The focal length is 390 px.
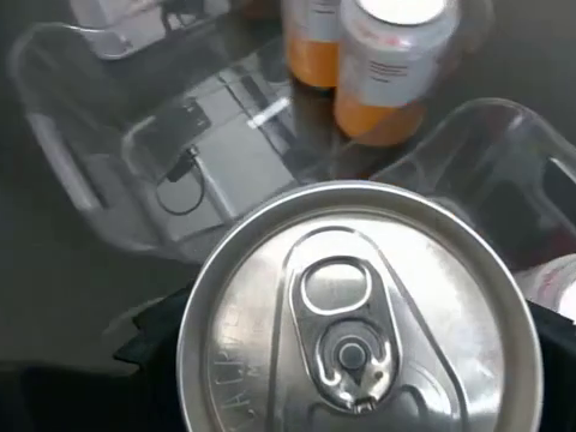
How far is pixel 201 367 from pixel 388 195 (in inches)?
1.82

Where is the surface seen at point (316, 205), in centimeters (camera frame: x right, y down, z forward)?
(0.6, -0.2, 7.5)

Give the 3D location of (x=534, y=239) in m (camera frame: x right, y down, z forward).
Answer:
(0.161, 0.015, 0.247)

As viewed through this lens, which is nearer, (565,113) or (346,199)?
(346,199)

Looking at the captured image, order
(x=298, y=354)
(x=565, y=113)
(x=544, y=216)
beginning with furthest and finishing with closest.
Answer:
1. (x=565, y=113)
2. (x=544, y=216)
3. (x=298, y=354)

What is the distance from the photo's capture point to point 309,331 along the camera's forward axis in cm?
6.7

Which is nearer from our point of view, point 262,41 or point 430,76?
point 430,76

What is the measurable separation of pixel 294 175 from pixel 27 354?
0.762 ft

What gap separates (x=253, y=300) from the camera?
71 millimetres

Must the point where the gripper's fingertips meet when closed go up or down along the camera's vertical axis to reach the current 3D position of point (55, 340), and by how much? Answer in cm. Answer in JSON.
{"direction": "down", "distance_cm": 7.0}

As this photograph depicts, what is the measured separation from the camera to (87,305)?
0.289 m

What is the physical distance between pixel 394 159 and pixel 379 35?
120mm

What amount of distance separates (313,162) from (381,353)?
253 millimetres

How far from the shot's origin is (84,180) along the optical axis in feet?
0.700

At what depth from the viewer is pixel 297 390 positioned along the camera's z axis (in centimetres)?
6.5

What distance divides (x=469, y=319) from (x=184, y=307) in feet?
0.177

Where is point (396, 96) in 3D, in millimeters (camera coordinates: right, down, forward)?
(67, -74, 239)

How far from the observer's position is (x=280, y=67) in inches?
13.40

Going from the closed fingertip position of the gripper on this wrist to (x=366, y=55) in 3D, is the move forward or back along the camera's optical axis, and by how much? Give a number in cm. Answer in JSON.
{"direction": "forward", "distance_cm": 10.6}

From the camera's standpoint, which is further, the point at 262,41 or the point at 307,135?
the point at 262,41

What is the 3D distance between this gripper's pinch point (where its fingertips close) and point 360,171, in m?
0.205

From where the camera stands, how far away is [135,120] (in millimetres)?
334

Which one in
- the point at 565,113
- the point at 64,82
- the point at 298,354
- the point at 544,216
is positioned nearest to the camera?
the point at 298,354

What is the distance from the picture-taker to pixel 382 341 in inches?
2.57

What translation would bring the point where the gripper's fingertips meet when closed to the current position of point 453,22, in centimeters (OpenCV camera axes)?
(7.4, -12.4, 9.7)

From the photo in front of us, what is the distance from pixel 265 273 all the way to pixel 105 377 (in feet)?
0.104

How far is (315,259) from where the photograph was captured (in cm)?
7.2
